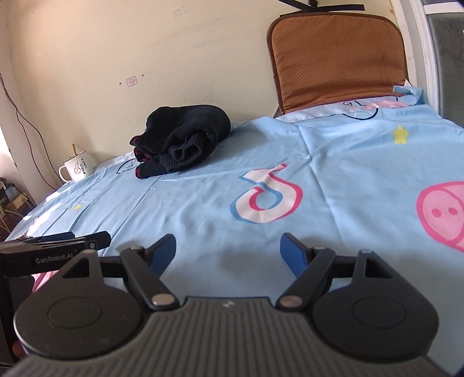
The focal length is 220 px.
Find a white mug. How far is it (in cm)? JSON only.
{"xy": [79, 166], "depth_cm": 55.5}
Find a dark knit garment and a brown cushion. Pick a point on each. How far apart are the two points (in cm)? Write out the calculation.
Dark knit garment: at (177, 138), depth ≈ 35.7 cm
Brown cushion: at (327, 58), depth ≈ 38.1 cm
Difference across the image ≈ 36.8 cm
Depth difference = 38.1 − 35.7 = 2.4 cm
Total distance = √(difference across the image² + depth difference²) = √(36.8² + 2.4²) = 36.9 cm
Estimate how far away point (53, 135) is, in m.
0.598
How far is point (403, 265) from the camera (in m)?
0.097
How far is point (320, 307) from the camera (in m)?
0.051
